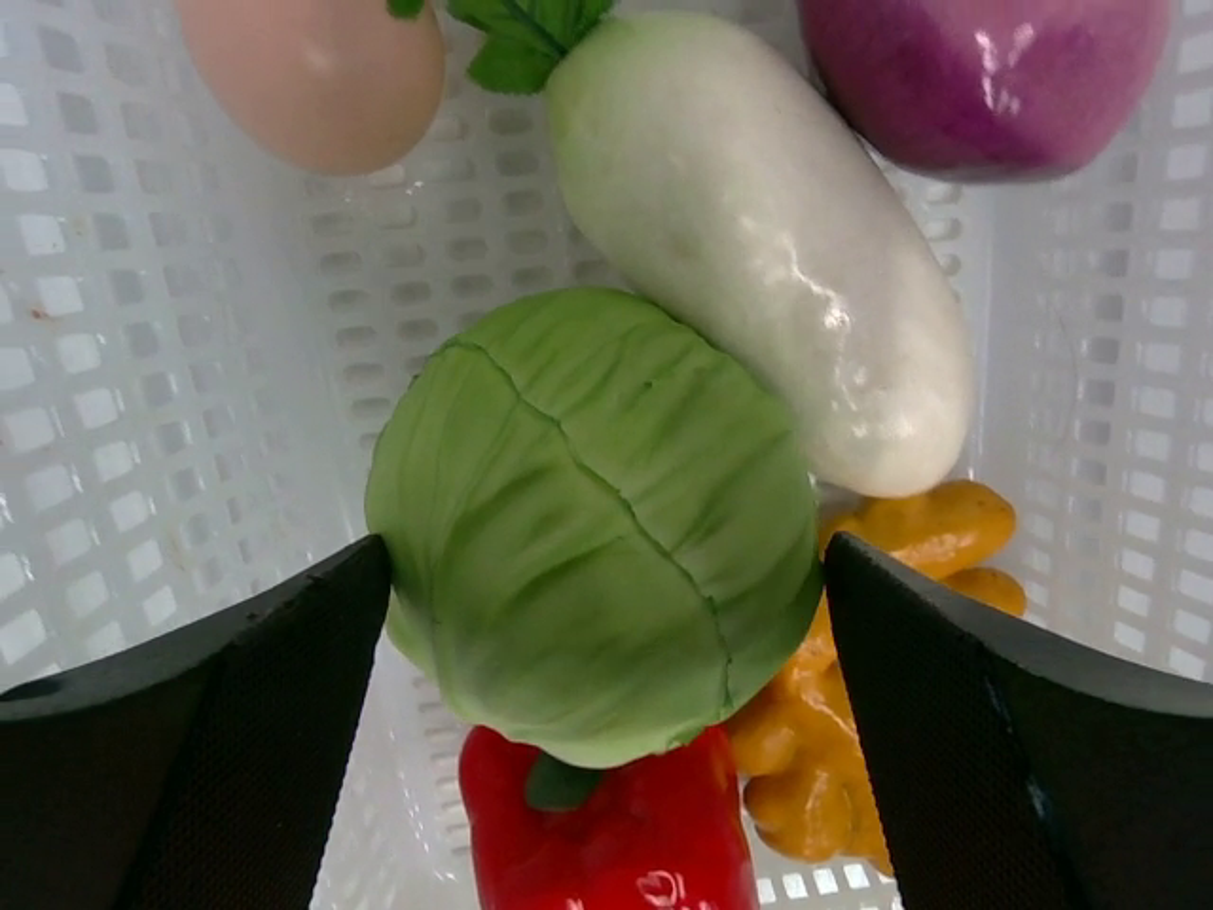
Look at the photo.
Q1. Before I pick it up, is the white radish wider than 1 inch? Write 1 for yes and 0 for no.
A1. 1

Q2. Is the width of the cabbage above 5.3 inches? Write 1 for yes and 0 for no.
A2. 0

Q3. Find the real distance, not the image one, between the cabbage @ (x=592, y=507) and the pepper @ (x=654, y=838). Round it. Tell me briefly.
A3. About 3 inches, straight-line.

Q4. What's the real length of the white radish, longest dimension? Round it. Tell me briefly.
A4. I'd say 4 inches.

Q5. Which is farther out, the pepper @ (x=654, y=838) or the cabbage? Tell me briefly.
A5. The pepper sits farther back.

